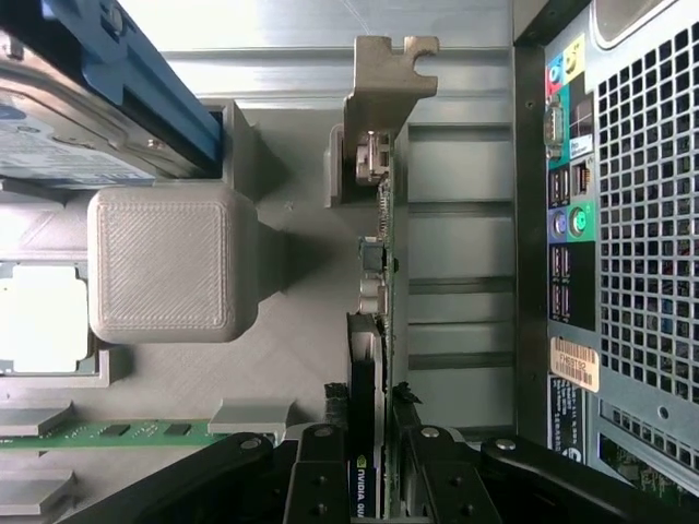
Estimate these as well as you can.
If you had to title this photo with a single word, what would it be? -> Hardware
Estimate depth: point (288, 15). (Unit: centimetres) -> About 22.0 cm from the camera.
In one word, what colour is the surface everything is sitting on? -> Gray
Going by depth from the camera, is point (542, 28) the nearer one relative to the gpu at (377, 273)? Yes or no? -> No
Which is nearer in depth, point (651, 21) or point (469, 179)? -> Point (651, 21) is in front.
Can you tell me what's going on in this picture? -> A black gripper holds an Nvidia graphics card upright over a gray surface, with a computer's port panel on the right and a green circuit board and other parts on the left.
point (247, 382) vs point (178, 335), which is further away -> Point (247, 382), it's more distant.
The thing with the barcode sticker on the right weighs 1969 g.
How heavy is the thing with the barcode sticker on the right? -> It weighs 1969 g.
